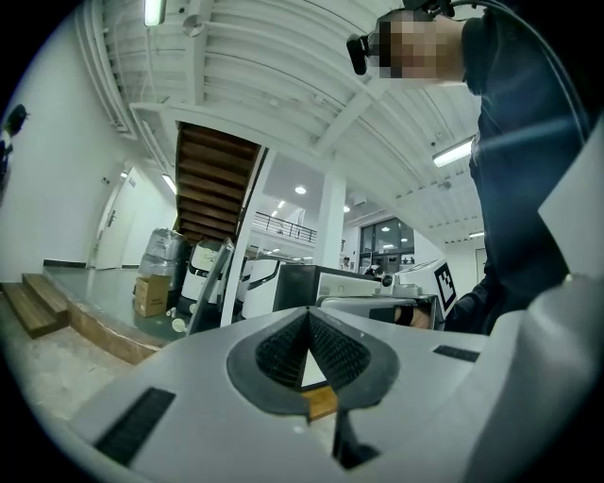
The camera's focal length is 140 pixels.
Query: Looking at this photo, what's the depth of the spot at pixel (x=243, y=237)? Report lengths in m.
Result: about 1.42 m
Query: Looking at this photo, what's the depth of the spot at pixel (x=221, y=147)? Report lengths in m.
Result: about 1.75 m
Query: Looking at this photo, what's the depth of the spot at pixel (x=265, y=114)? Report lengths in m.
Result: about 1.45 m
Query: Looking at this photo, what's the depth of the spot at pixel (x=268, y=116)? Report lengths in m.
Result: about 1.46 m
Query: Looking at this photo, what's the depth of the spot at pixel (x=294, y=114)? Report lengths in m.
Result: about 1.42 m
